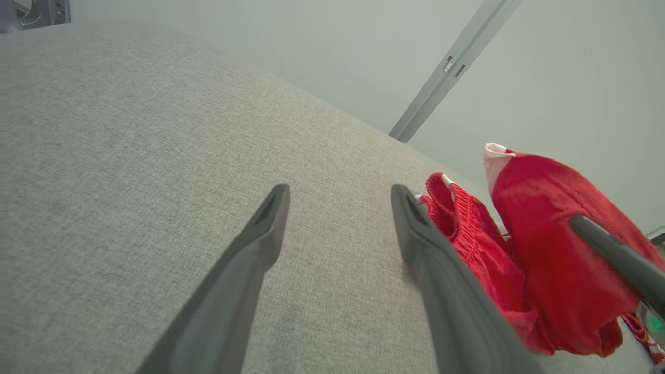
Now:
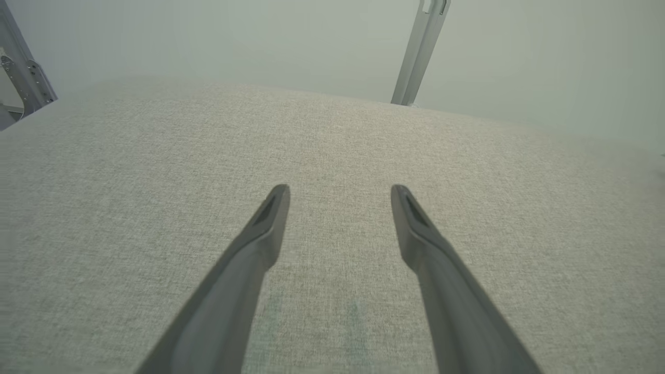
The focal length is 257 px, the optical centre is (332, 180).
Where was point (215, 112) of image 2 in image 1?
[244, 90]
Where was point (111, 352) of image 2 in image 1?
[113, 269]
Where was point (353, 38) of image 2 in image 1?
[375, 68]
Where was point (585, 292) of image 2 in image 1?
hidden
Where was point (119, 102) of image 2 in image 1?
[157, 47]
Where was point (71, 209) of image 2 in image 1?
[96, 130]
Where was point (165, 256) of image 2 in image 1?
[179, 201]
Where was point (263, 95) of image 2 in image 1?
[288, 90]
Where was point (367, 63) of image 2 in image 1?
[379, 94]
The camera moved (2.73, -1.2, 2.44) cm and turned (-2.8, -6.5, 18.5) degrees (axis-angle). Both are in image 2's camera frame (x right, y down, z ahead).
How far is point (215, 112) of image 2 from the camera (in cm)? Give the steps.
Match in image 1: (244, 90)
Lens distortion: small
With the camera's turn undone = (244, 90) rotated by (2.8, 6.5, -18.5) degrees = (249, 107)
Parallax in x = 249 − 215 = 34 px
Pixels from centre = 249 − 332 = -83 px
Depth = (focal length × move right − pixels from centre × move ahead) ÷ parallax = (257 × 2.73 − (-83) × 2.44) ÷ 34 = (701.61 − (-202.52)) ÷ 34 = 904.13 ÷ 34 = 26.6 cm
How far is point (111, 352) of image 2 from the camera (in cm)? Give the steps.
Match in image 1: (113, 269)
Lens distortion: too large to triangulate
Depth ≈ 11.4 cm
